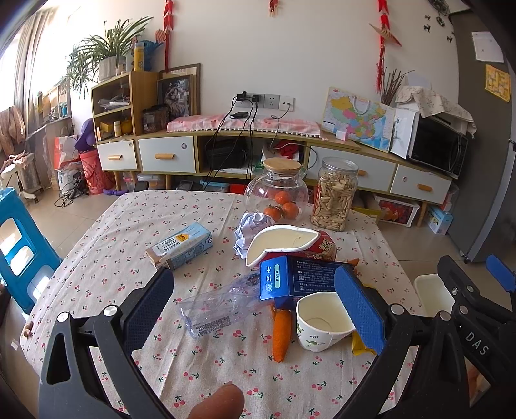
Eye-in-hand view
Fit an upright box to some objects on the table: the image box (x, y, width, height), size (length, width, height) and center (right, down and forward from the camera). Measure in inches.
- light blue carton: [146, 222, 67, 48]; [4.5, 2.0, 1.5]; [-5.4, 2.9, 13.0] in

